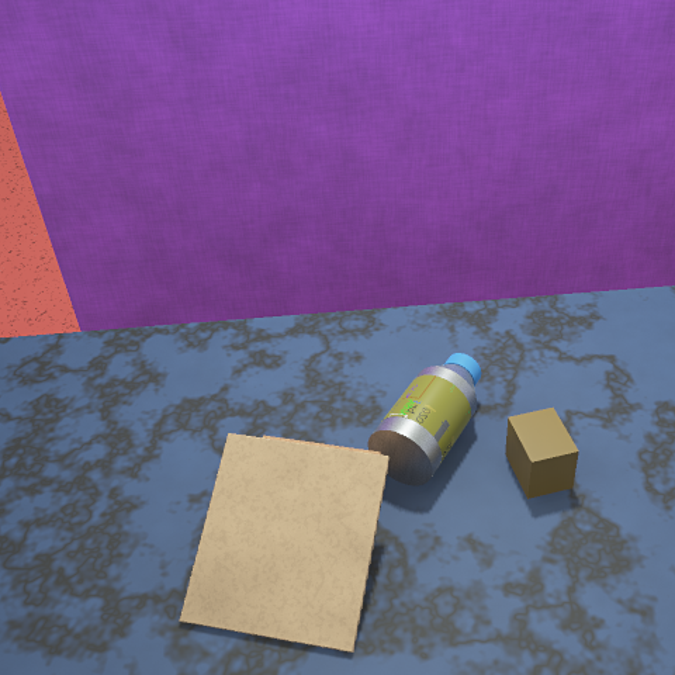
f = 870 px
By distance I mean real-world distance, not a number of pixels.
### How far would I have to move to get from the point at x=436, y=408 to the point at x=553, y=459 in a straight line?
About 3.6 inches.

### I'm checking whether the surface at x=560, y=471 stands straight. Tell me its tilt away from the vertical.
About 0 degrees.

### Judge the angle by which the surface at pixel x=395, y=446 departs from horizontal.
About 90 degrees.

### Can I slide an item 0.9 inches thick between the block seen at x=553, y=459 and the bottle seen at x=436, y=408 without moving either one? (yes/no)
Yes.

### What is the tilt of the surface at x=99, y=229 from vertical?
About 0 degrees.

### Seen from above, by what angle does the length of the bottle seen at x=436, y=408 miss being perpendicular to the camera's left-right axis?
About 35 degrees.

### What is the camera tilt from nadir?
About 50 degrees.

